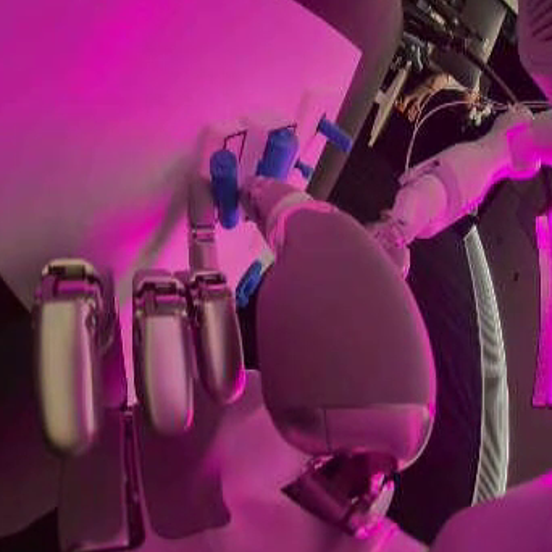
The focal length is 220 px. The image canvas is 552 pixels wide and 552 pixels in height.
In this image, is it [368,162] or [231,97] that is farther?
[368,162]

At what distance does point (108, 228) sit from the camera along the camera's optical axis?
0.279ft

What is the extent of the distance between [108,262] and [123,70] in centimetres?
8.0

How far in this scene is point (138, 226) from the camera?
0.102m

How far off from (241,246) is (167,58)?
0.204m

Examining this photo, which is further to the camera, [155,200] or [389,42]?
[389,42]

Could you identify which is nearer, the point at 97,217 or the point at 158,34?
the point at 158,34

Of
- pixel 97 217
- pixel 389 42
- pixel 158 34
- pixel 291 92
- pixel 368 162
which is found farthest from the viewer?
pixel 368 162

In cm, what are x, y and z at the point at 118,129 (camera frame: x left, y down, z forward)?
(6.1, -4.6, 6.3)

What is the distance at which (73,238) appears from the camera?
2.70 inches

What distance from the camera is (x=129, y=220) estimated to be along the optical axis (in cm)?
9.5

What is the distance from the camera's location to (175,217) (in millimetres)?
126

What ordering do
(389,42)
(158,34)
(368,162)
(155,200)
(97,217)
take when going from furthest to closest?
(368,162) → (389,42) → (155,200) → (97,217) → (158,34)

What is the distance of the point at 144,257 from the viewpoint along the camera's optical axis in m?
0.121

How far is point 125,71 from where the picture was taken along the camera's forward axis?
51mm

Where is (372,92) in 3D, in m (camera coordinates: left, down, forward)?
(-0.275, -0.384, 0.480)

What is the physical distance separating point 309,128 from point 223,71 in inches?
6.15

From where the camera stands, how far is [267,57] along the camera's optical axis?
0.108 meters

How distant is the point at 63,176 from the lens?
0.170ft

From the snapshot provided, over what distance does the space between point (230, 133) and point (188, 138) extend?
24 millimetres

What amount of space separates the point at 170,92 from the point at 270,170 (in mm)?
83

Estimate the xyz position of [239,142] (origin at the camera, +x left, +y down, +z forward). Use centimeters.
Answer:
(2.1, -6.4, 11.9)

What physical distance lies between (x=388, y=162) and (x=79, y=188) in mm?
2089
